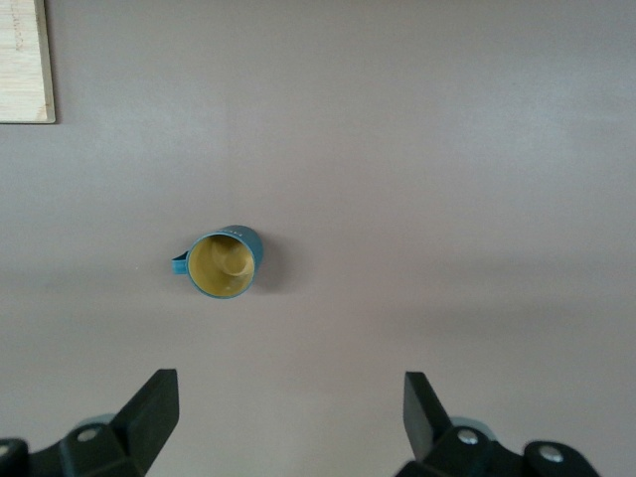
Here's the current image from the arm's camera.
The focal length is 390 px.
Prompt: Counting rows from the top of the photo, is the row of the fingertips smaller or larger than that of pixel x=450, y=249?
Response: larger

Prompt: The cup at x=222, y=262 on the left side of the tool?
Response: yes

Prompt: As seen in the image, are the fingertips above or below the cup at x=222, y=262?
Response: below

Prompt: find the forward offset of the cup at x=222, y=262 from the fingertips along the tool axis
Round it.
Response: about 39 cm

